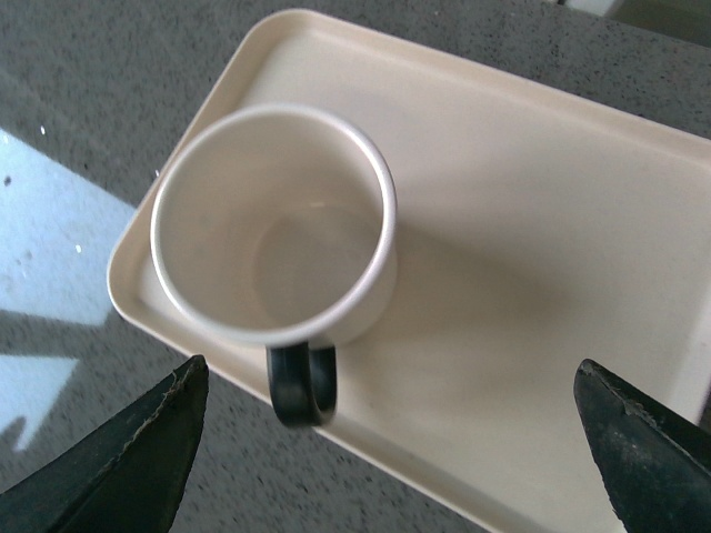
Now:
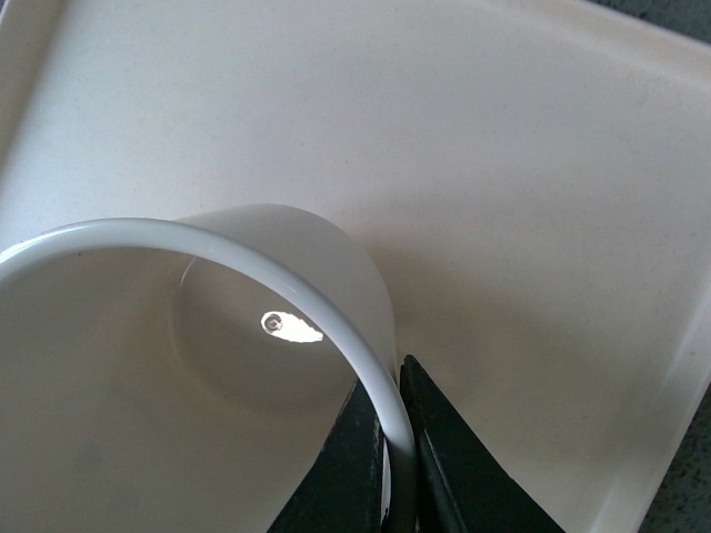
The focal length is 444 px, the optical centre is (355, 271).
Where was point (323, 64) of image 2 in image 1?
[413, 140]
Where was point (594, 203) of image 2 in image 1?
[605, 238]
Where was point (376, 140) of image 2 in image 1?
[447, 189]
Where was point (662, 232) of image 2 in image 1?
[657, 260]
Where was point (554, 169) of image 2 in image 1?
[575, 214]
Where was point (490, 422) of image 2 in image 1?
[532, 396]
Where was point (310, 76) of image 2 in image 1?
[403, 146]
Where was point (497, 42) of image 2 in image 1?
[532, 132]
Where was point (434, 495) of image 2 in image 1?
on the gripper
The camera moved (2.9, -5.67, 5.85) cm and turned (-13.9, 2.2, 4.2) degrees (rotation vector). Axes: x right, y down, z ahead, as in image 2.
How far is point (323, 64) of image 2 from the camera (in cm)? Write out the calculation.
Same point in image 1: (413, 140)
Lens distortion: small
Without the rotation = (413, 140) rotated by (13.9, -2.2, -4.2) degrees = (386, 8)
Parallax in x = 386 - 323 = 63 px
Pixels from centre = 386 - 355 = 31 px
Depth = (focal length * move right - pixels from centre * move ahead) / parallax = (444 * 2.9 - 31 * 5.85) / 63 = (1287.6 - 181.35) / 63 = 1106.25 / 63 = 17.6 cm
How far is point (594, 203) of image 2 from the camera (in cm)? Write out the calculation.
Same point in image 1: (605, 238)
Lens distortion: small
Without the rotation = (605, 238) rotated by (13.9, -2.2, -4.2) degrees = (588, 109)
Parallax in y = 109 - 203 = -94 px
Pixels from centre = 109 - 271 = -162 px
Depth = (focal length * move down - pixels from centre * move ahead) / parallax = (444 * (-5.67) - (-162) * 5.85) / (-94) = (-2517.48 - (-947.7)) / (-94) = -1569.78 / (-94) = 16.7 cm
